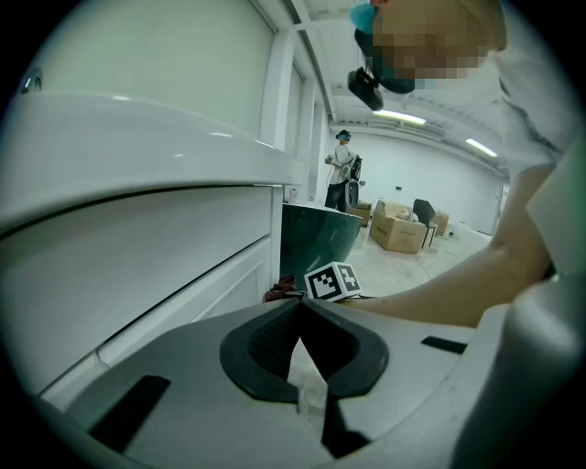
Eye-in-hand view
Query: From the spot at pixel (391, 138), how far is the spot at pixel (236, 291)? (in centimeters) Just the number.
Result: 493
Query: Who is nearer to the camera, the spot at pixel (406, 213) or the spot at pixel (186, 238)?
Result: spot at pixel (186, 238)
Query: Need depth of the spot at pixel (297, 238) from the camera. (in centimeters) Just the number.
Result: 51
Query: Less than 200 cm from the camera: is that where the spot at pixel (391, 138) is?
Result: No
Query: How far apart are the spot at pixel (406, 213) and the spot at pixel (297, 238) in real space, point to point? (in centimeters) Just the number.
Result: 213
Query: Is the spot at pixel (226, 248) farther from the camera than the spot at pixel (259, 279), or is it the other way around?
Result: spot at pixel (259, 279)
